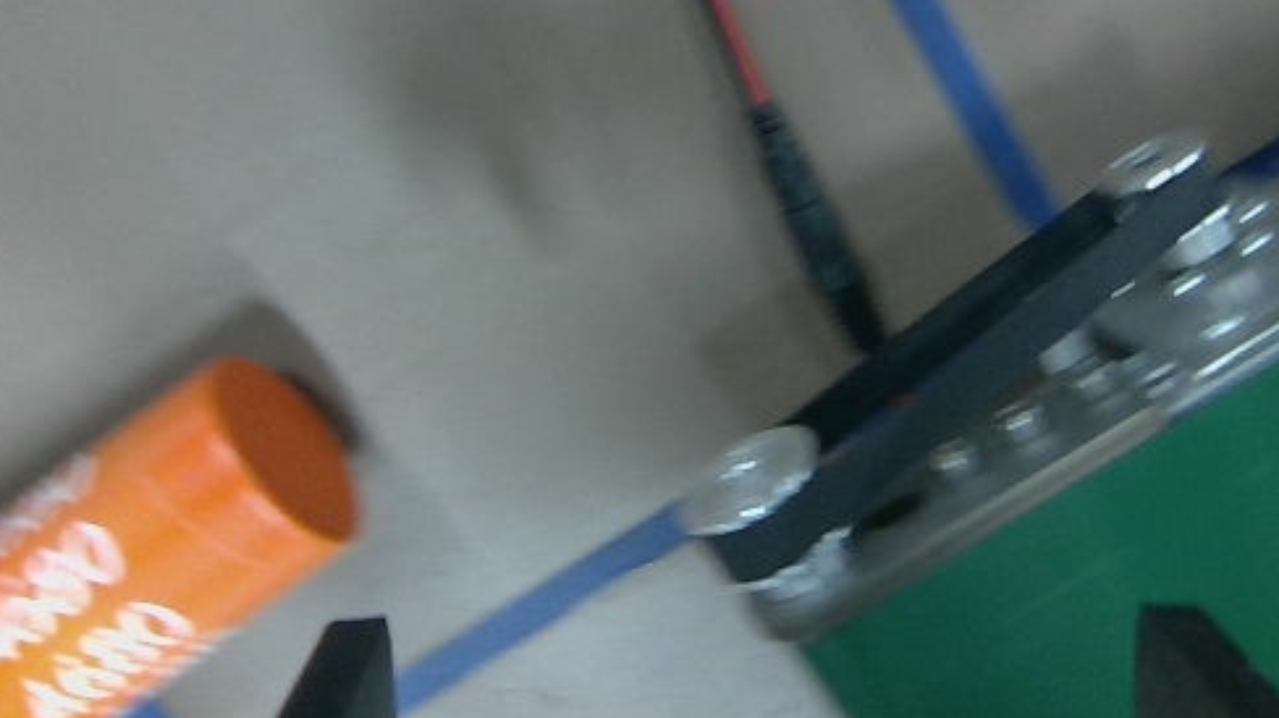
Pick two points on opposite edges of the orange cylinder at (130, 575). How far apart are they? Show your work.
True size ≈ 4.6 cm
Endpoints: (55, 474), (192, 659)
Size in the image = √((192 - 55)² + (659 - 474)²) = 230 px
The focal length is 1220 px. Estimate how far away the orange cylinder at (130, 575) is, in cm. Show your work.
Distance from the camera = focal length × true size / size in the image = 1220 × 4.6 / 230 = 24.4 cm
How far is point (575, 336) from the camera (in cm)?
27.2
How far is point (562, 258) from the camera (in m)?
0.269
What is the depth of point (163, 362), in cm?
26.7
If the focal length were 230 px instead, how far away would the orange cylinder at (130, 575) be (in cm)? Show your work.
Distance from the camera = focal length × true size / size in the image = 230 × 4.6 / 230 = 4.6 cm
